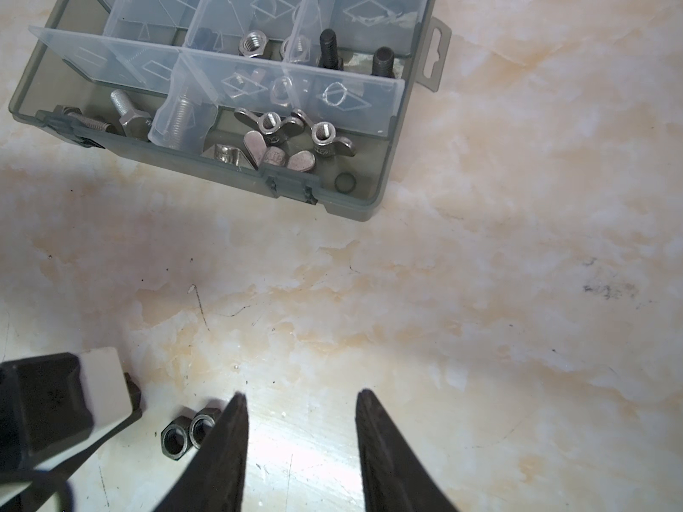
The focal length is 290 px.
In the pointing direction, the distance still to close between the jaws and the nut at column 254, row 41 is 22.5 cm.
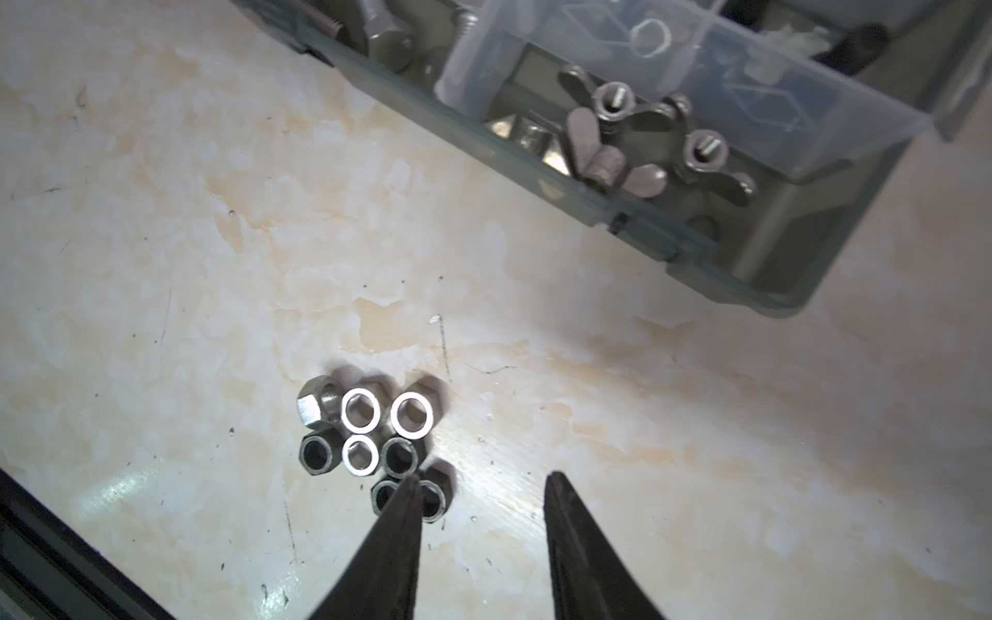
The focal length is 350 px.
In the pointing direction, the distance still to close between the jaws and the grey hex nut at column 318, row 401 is 7.6 cm.
